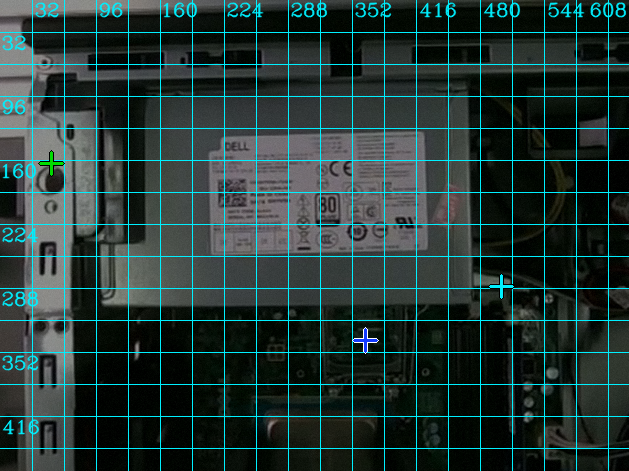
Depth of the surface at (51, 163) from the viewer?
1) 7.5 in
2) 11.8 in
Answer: 1
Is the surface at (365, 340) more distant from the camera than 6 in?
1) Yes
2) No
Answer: 1
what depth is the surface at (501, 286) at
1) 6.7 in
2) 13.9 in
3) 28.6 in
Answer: 2
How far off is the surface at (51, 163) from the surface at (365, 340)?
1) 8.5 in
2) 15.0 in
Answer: 1
